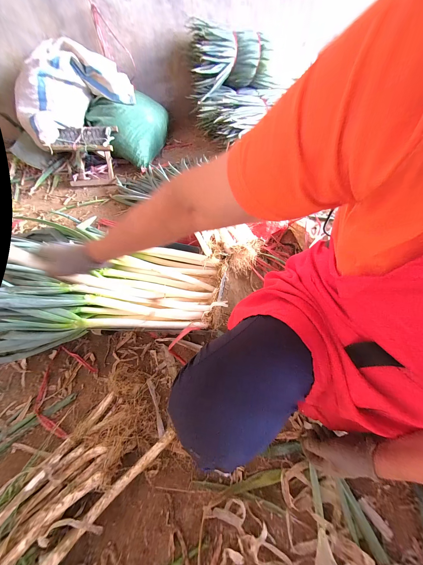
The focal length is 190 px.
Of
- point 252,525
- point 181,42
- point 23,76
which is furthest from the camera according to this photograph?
point 181,42

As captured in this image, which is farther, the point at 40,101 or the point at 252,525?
the point at 40,101

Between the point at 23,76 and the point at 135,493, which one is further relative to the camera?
the point at 23,76

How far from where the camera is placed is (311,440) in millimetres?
410

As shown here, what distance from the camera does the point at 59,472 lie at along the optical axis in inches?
17.53

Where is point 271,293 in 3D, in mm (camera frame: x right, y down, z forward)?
(103, 19, 330)

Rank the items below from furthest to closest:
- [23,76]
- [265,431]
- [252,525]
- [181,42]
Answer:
[181,42]
[23,76]
[252,525]
[265,431]

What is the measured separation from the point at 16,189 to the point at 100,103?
2.395 feet

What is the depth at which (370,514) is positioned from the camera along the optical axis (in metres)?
0.447

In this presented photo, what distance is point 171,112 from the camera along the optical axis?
1.455 m

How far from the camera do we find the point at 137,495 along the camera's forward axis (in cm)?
48.1

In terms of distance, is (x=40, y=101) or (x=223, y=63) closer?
(x=40, y=101)

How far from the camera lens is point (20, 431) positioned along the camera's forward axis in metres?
0.536

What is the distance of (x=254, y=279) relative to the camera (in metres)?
0.784

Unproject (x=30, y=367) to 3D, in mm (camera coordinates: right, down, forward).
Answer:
(-589, 276, 626)

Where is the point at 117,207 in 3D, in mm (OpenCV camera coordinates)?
(-507, -401, 1035)

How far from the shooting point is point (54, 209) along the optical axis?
3.450 ft

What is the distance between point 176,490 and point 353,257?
24.67 inches

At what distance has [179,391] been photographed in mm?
224

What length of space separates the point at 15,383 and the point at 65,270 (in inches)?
21.75

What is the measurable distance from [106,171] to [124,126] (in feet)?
0.908

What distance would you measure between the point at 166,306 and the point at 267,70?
1.638 metres

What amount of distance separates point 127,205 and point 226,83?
3.393ft
